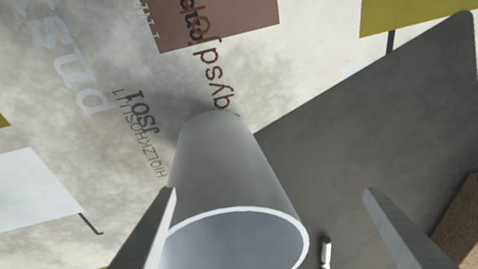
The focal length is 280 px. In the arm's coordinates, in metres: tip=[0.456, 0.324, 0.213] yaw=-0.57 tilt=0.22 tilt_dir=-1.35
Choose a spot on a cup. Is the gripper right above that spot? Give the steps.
Cup: at (223, 184)
Spot straight below the gripper: (229, 65)
Gap right in the picture ≈ -0.015 m
Gap up in the picture ≈ -0.025 m
Picture right, in the arm's axes = (cos(yaw), sin(yaw)) = (cos(-0.57), sin(-0.57)) = (0.842, -0.540)
Picture up, in the arm's axes = (-sin(yaw), cos(yaw)) = (0.540, 0.842)
Move = gap right * picture right + gap up * picture up = -0.015 * (0.842, -0.540) + (-0.025) * (0.540, 0.842) = (-0.026, -0.013) m
New position = tip + move = (0.456, 0.324) + (-0.026, -0.013) = (0.430, 0.311) m
Distance to move = sqrt((-0.026)^2 + (-0.013)^2) = 0.029 m
Lined up (within 0.02 m)? 0.029 >= 0.02, so no
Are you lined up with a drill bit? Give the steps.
Drill bit: at (326, 252)
Spot straight below the gripper: (229, 65)
Gap right in the picture ≈ 0.112 m
Gap up in the picture ≈ -0.247 m
Picture right, in the arm's axes = (cos(yaw), sin(yaw)) = (cos(-0.57), sin(-0.57)) = (0.842, -0.540)
Picture up, in the arm's axes = (-sin(yaw), cos(yaw)) = (0.540, 0.842)
Move = gap right * picture right + gap up * picture up = 0.112 * (0.842, -0.540) + (-0.247) * (0.540, 0.842) = (-0.039, -0.268) m
New position = tip + move = (0.456, 0.324) + (-0.039, -0.268) = (0.417, 0.056) m
Distance to move = sqrt((-0.039)^2 + (-0.268)^2) = 0.271 m
Lined up (within 0.02 m)? 0.271 >= 0.02, so no
